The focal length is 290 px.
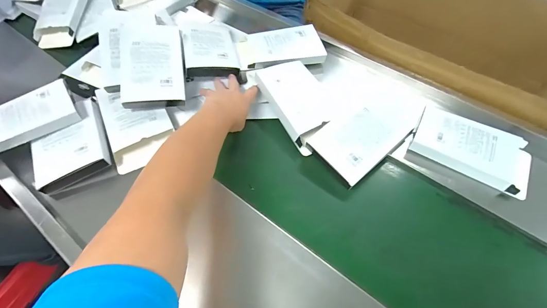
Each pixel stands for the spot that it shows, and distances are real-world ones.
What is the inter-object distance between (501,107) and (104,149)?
814mm

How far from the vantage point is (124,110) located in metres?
0.59

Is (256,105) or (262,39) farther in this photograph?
(262,39)

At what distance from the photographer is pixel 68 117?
556mm

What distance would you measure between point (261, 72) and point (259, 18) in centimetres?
38.0

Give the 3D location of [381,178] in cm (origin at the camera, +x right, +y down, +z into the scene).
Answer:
(21.1, 4.8, 56.0)

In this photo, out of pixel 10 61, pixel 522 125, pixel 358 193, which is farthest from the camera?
pixel 10 61

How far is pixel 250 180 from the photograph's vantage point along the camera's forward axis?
21.66 inches

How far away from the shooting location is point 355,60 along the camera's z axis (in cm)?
75.7

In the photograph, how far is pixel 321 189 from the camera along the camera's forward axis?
55.5 cm

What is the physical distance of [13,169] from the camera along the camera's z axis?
0.54 m

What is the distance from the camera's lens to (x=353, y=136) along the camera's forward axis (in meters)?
0.55

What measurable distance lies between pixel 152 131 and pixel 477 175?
0.62m

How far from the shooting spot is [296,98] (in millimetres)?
608

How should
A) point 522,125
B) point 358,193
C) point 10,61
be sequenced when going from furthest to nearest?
1. point 10,61
2. point 522,125
3. point 358,193

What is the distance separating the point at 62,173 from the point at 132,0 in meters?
0.58

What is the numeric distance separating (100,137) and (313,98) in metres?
0.43

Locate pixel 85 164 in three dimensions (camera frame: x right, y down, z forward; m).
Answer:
(-0.337, 0.018, 0.517)

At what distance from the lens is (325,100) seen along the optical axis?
60.3cm

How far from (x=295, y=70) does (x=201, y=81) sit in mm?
221

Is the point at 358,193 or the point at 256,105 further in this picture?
the point at 256,105

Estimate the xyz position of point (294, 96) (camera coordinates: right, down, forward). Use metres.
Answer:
(0.044, -0.123, 0.611)

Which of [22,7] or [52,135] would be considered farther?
[22,7]
